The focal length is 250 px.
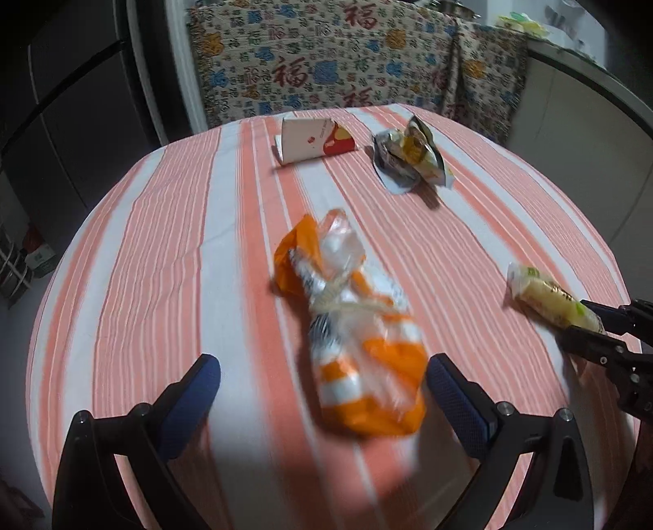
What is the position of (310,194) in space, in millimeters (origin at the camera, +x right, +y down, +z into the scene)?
(-8, -67, 185)

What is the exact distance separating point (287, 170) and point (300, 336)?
15.7cm

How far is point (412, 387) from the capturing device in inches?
3.14

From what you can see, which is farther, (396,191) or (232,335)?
(396,191)

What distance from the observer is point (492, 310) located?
123 millimetres

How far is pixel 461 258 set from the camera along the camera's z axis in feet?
0.480

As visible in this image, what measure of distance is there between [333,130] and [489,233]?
0.511 feet

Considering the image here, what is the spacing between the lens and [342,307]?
96mm

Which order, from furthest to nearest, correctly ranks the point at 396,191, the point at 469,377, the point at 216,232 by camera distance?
the point at 396,191
the point at 216,232
the point at 469,377

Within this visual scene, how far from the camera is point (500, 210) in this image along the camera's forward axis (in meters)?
0.179

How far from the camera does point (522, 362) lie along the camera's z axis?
102 millimetres

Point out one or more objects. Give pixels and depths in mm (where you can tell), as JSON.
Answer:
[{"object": "striped tablecloth", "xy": [163, 245], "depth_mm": 158}, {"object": "crumpled foil wrapper", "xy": [412, 157], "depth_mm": 175}, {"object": "patterned fabric cover", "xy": [347, 61]}]

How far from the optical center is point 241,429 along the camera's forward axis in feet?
0.304

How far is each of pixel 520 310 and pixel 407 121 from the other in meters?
0.307

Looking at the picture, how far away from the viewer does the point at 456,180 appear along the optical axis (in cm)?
20.4

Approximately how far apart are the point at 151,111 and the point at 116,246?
67.6 cm

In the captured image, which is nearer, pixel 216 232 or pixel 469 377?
pixel 469 377

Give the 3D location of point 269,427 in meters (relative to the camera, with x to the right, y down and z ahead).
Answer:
(-0.023, 0.064, 0.094)
